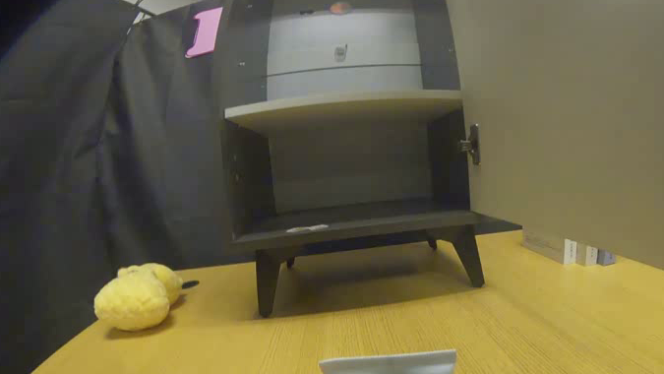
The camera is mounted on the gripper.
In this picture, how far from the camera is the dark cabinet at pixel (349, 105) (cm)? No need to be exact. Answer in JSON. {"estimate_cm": 44}
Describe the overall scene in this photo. A small dark cabinet on angled legs stands on a light wooden surface with its door open to the right, showing a mostly empty interior with a shelf. A fuzzy yellow object sits to the left of it. Dark fabric hangs in the background, with a pink shape near the top.
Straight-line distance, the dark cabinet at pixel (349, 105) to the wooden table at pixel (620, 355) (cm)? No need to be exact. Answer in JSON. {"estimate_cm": 48}
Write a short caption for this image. Open cabinet on a wooden tabletop
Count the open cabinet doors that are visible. There is one open cabinet door.
